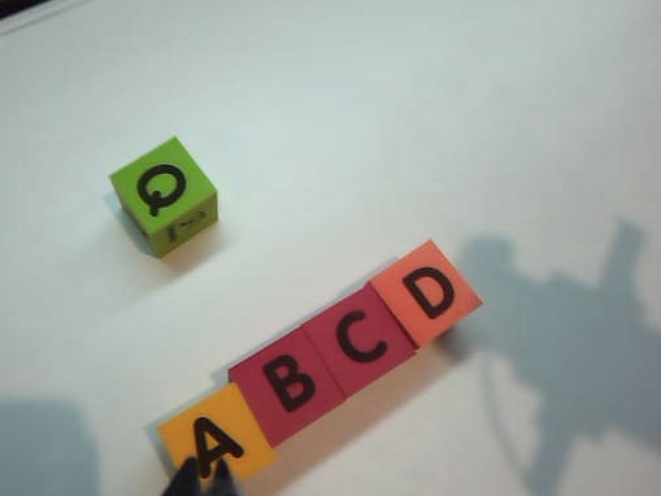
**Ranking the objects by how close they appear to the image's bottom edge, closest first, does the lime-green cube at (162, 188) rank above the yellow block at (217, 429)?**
no

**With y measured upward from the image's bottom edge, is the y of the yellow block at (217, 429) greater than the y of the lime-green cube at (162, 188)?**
no

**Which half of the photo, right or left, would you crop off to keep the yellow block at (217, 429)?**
right

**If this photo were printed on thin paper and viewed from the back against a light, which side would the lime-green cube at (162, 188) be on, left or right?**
right

